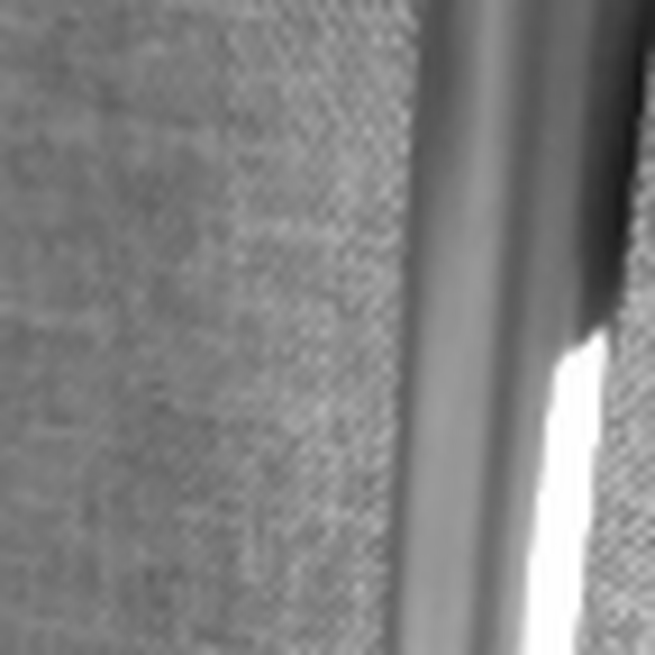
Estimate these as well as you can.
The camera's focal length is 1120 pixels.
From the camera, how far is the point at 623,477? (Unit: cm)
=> 10.1
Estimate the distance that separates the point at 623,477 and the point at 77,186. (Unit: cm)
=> 5.2
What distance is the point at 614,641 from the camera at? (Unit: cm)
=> 10.6
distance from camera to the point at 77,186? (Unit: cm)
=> 9.7
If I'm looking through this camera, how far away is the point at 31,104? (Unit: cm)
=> 9.5
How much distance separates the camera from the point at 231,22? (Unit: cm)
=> 9.2
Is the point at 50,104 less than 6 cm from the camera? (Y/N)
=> N
